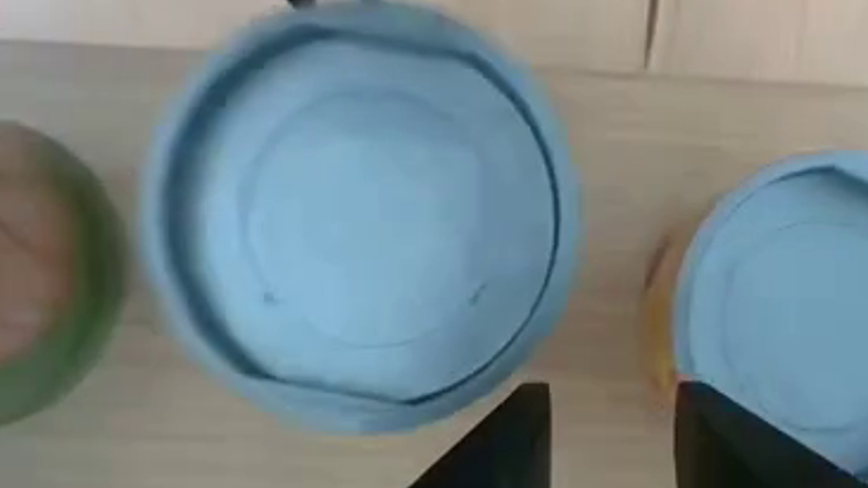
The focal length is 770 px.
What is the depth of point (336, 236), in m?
0.118
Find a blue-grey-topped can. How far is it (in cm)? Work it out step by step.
Pixel: (357, 220)
Edge pixels: (194, 82), (532, 349)
Apparent span = sqrt((532 - 194)^2 + (349 - 82)^2) = 431 px
True span: about 6.4 cm
Depth = focal length * true span / apparent span = 770 * 6.4 / 431 = 11.4 cm
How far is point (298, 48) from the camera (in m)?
0.118
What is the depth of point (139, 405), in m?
0.165
